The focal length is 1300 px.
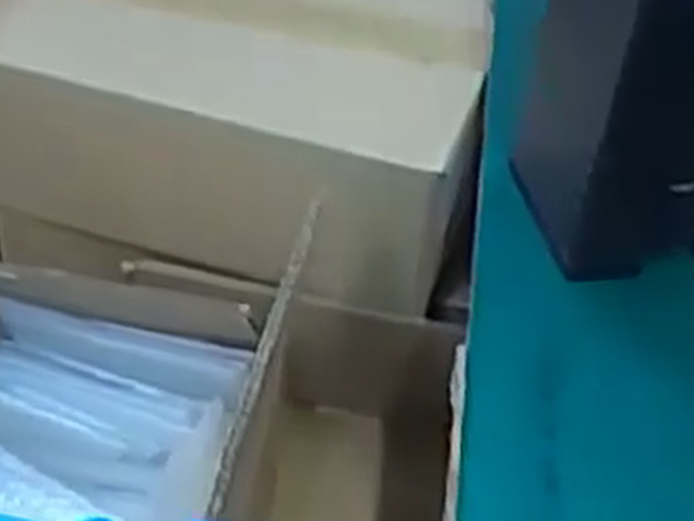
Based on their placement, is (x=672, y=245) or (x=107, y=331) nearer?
(x=672, y=245)

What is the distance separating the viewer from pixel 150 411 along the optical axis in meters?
0.796

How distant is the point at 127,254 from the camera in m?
1.008

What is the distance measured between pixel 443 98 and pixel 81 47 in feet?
0.867

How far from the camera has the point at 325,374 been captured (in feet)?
3.492

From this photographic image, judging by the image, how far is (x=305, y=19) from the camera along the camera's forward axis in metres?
0.983

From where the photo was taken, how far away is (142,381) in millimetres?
839

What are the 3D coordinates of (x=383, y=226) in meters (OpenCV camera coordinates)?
(0.025, -0.023, 0.909)

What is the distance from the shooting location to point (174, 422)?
79.4 centimetres

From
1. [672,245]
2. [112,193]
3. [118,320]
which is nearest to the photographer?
[672,245]

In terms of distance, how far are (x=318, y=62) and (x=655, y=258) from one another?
1.024 ft

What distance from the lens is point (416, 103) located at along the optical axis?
2.996 ft

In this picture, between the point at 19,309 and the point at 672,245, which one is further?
the point at 19,309

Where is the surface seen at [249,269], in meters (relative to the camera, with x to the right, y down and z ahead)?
(-0.074, 0.007, 0.975)

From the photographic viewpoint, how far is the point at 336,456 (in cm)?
109.1

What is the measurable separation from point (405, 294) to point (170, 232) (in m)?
0.186

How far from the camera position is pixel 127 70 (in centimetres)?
93.3

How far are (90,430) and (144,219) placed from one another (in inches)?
8.51

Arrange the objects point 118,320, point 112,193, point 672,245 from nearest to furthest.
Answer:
point 672,245 → point 118,320 → point 112,193

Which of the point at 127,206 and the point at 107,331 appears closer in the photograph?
the point at 107,331

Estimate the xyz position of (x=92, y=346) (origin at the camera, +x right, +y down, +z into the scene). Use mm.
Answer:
(-168, 57, 854)

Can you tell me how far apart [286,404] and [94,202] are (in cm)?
24.1
